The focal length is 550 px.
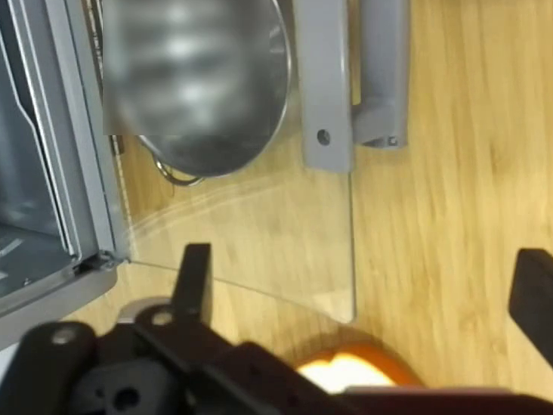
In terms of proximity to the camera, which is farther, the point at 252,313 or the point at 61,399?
the point at 252,313

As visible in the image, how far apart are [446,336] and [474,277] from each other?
3.9 cm

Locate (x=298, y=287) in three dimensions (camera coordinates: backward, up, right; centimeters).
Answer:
(-33.6, -4.8, 1.3)

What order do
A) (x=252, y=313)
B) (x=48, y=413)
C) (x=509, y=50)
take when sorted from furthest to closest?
1. (x=252, y=313)
2. (x=509, y=50)
3. (x=48, y=413)

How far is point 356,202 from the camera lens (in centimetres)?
29.2

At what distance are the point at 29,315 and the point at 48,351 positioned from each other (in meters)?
0.23

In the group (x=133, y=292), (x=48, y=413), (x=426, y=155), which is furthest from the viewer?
(x=133, y=292)

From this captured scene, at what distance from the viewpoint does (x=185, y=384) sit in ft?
0.32

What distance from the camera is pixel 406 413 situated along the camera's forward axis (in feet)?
0.30

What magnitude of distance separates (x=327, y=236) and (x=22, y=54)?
0.19 metres

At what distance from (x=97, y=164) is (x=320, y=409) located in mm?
265

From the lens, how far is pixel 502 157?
0.24 metres

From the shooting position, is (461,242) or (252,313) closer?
(461,242)

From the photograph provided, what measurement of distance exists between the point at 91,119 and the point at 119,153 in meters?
0.04

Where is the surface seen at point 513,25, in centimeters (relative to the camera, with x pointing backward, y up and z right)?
(-22.4, 7.3, 9.5)

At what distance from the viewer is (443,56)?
0.24m

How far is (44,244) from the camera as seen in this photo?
351 millimetres

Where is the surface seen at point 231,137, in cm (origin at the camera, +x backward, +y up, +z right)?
(-27.9, 3.5, -2.3)

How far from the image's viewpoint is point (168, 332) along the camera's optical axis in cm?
11.1

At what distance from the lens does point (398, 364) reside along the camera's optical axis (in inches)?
12.17

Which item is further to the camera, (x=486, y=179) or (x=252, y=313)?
(x=252, y=313)

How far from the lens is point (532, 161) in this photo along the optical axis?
24.0 centimetres

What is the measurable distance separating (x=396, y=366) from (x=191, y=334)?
223 millimetres
